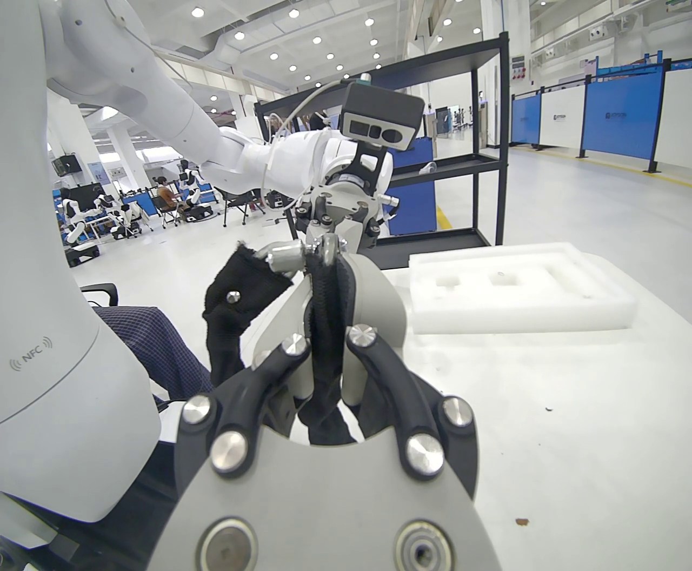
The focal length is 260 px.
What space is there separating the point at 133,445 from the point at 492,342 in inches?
19.83

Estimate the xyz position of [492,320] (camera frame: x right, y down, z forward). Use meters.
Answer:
(0.232, 0.062, 0.373)

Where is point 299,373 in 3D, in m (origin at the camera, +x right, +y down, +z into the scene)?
(-0.012, 0.031, 0.085)

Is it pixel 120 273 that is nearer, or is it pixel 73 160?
pixel 120 273

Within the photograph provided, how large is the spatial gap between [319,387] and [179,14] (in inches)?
230.99

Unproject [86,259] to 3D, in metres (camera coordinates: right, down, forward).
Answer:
(-3.915, -0.317, 3.888)

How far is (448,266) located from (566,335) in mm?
218

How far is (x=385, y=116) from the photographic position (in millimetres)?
211

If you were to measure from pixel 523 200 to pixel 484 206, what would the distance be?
39.5cm

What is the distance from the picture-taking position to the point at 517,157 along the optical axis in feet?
13.865

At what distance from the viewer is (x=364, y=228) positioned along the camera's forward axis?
0.249m

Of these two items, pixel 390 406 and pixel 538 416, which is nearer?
pixel 390 406

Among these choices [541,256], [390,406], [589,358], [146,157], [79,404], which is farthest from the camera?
[146,157]

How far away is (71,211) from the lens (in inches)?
137.75

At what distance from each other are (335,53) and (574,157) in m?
4.943

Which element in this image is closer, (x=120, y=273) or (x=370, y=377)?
(x=370, y=377)

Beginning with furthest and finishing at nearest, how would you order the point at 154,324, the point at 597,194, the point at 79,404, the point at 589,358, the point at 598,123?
the point at 598,123 → the point at 597,194 → the point at 154,324 → the point at 589,358 → the point at 79,404

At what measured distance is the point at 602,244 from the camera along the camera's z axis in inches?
60.29

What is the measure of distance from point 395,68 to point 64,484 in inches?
40.18

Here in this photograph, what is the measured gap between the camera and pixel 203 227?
4.371m

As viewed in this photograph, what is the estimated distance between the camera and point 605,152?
9.235ft

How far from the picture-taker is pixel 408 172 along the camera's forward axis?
1078 millimetres

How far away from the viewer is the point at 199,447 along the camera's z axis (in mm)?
63
